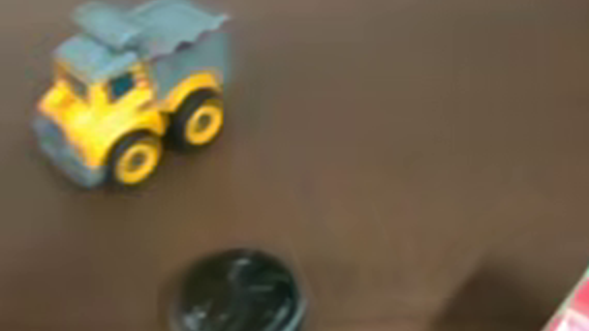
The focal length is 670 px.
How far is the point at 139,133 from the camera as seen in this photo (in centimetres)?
33.4

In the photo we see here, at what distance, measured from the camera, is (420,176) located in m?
0.342

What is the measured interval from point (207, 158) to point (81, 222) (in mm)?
73

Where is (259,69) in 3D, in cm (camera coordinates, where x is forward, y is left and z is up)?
(42.1, 2.2, 6.1)

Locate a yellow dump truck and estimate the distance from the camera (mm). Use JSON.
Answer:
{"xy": [135, 89], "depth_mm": 325}

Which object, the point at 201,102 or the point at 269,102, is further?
the point at 269,102

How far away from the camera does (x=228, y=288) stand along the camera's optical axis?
268mm

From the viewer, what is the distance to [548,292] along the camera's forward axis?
28.7 centimetres

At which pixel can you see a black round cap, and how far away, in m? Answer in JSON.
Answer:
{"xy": [238, 311], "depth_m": 0.260}

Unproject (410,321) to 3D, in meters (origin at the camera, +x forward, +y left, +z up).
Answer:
(0.280, -0.048, -0.064)

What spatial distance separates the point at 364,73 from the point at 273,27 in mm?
82

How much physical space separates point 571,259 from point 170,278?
17.8 centimetres

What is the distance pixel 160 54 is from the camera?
1.070 ft

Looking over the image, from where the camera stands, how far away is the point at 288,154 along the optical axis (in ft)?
1.183

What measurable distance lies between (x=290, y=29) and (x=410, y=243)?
201 millimetres

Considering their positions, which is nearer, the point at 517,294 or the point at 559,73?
the point at 517,294

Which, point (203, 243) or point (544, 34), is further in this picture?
point (544, 34)

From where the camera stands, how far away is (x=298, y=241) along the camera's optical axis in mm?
315

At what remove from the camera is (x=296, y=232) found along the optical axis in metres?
0.319
